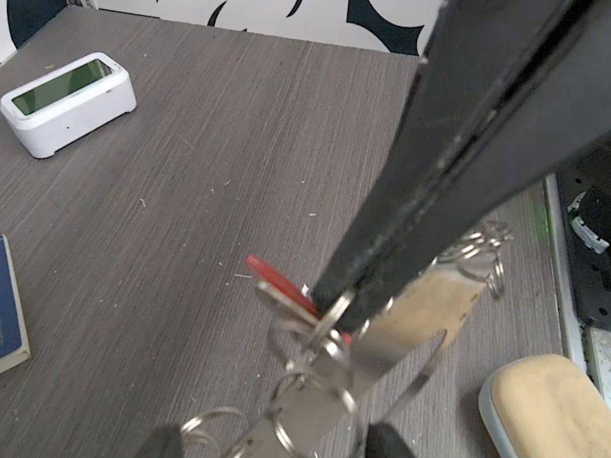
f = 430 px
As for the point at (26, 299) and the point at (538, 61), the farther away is the point at (26, 299).
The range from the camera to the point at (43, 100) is 45.0cm.
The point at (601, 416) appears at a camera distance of 29.4cm.
